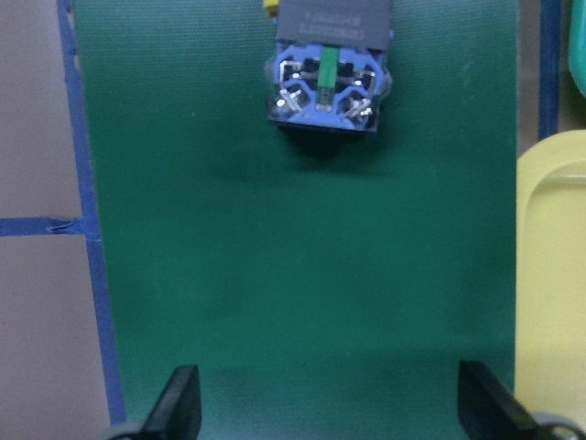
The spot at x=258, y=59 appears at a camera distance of 14cm.
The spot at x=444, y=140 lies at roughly 15cm from the camera.
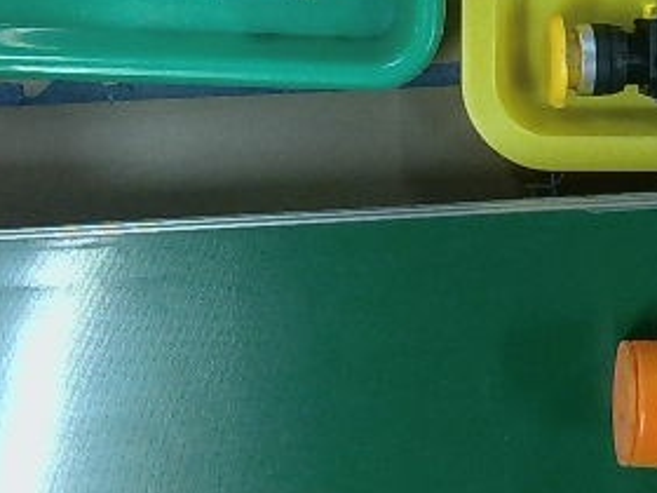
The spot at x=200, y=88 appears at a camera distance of 48cm.
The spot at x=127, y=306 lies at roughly 43cm from the camera.
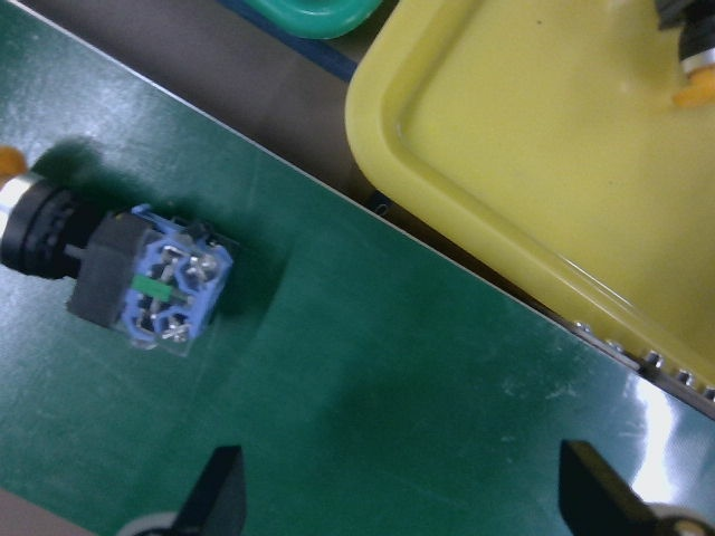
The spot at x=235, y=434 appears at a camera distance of 18cm.
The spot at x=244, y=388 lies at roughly 18cm from the camera.
